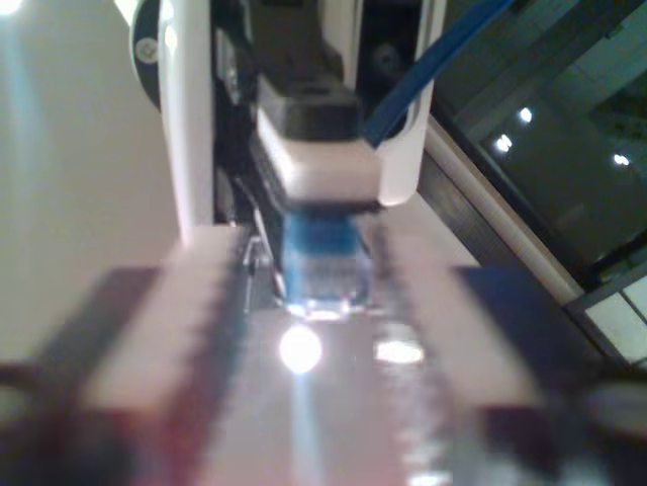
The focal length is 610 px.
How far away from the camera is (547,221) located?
283.7cm

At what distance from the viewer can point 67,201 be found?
1279 mm

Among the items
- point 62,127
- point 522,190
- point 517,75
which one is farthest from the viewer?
point 522,190

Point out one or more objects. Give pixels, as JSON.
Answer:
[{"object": "cable", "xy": [325, 248]}]

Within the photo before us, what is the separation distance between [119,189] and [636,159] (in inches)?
91.71

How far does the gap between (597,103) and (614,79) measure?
0.12m

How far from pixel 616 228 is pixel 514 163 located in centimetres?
57.2

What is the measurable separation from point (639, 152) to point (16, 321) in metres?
2.55

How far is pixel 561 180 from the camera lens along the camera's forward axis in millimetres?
2769

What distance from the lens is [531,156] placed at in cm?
273.1

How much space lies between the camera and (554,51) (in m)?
2.28

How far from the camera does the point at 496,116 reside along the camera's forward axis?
7.960 ft

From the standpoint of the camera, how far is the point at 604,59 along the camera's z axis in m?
2.61

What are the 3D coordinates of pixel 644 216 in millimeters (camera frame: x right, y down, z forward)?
(1459, -138, 2804)

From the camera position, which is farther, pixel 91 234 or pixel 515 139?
pixel 515 139

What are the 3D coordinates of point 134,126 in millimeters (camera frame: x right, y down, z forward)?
(-388, -251, 1290)

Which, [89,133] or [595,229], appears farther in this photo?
[595,229]

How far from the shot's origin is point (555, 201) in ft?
9.20
